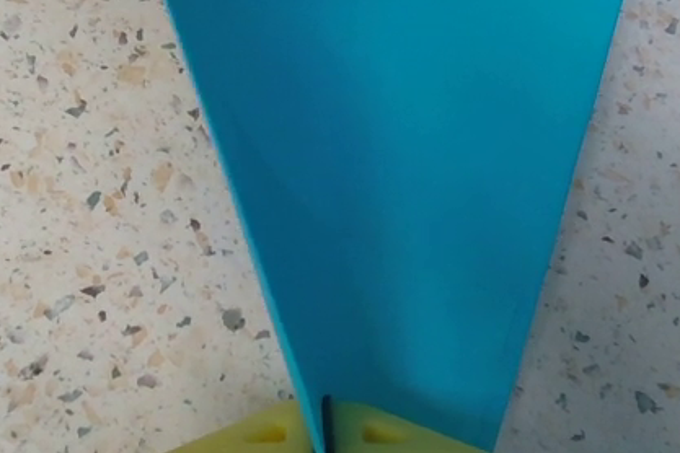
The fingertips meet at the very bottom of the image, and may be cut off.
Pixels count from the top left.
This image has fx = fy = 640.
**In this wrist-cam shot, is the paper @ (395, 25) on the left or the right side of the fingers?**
Right.

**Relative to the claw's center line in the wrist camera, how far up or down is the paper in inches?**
Up: 1.9 inches.

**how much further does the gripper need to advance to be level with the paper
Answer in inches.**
2.2 inches.

